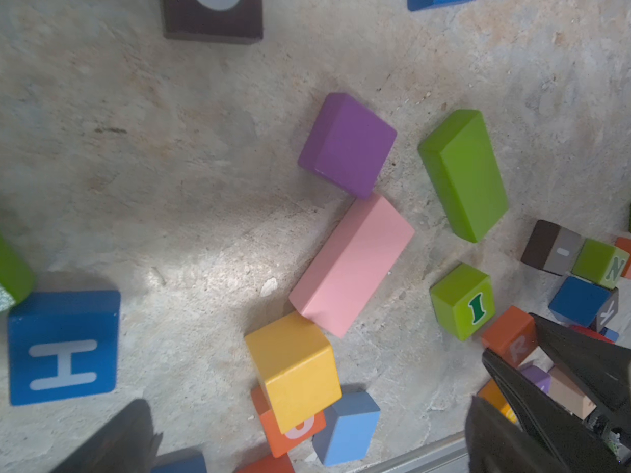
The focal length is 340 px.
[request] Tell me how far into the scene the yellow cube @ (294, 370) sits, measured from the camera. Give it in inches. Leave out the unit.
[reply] 5.2
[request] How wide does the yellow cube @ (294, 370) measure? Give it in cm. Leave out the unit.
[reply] 3.1
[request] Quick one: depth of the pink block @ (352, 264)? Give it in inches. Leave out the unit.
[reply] 5.8
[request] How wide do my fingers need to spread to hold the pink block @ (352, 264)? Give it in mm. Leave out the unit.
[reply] 32
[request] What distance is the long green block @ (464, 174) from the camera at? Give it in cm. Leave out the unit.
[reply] 16.3
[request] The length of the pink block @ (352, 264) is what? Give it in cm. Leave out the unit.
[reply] 5.7
